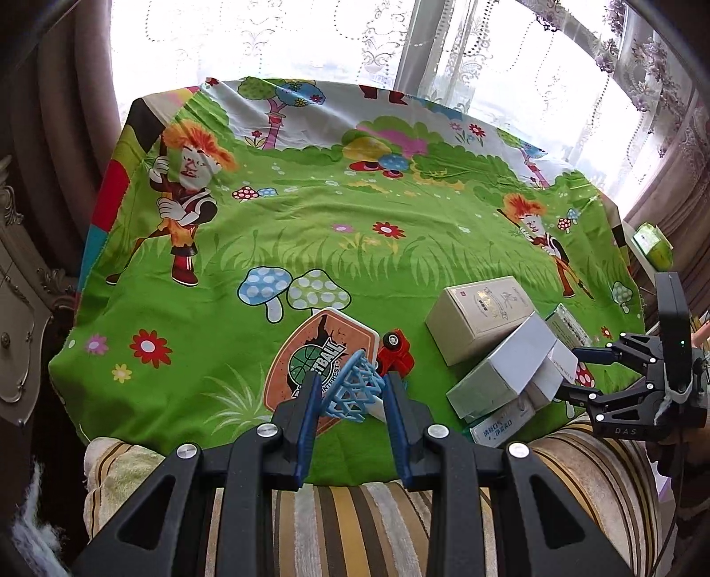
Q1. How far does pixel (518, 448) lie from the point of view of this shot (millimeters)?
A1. 65 mm

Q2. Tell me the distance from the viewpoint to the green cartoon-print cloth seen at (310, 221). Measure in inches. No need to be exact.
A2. 13 in

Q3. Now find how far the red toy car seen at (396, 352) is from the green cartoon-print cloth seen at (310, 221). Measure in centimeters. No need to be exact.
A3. 20 cm

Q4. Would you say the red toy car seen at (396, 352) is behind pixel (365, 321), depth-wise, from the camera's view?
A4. No

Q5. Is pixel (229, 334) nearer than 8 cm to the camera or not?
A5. No

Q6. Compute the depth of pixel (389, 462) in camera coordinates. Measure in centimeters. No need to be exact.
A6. 17 cm

